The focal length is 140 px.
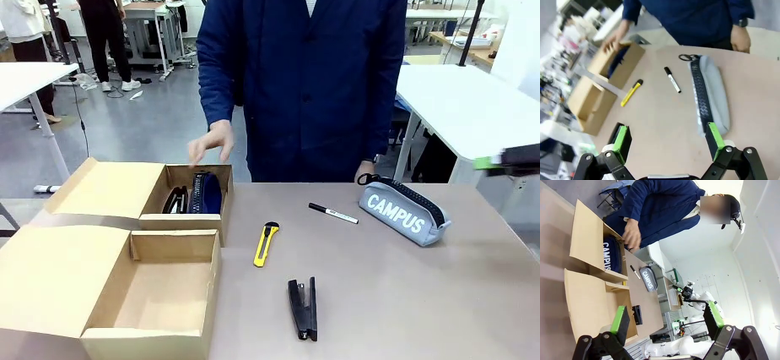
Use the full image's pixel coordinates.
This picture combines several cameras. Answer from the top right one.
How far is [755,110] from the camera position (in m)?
0.27

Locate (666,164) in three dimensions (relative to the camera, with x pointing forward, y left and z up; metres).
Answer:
(0.354, -0.017, -0.203)

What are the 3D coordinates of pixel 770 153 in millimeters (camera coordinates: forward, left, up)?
(207, -242, -134)

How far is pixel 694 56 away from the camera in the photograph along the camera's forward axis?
1.164ft

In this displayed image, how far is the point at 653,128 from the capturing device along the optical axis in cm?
44.0

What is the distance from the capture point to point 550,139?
2.04 meters

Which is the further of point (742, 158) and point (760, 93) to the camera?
point (760, 93)

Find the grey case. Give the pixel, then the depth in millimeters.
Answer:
(708, 93), 281 millimeters

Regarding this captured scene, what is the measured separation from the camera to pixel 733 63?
36.1 cm

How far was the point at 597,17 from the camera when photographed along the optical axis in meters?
4.43

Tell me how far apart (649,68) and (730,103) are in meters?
0.38

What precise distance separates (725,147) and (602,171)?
0.326 ft

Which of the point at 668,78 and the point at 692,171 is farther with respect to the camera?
the point at 668,78

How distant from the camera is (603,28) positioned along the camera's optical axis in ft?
7.14

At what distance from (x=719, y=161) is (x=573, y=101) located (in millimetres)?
906

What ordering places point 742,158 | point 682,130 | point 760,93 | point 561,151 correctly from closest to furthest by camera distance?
1. point 742,158
2. point 760,93
3. point 682,130
4. point 561,151

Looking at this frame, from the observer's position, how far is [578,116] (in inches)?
27.34

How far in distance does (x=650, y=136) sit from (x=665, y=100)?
0.13m
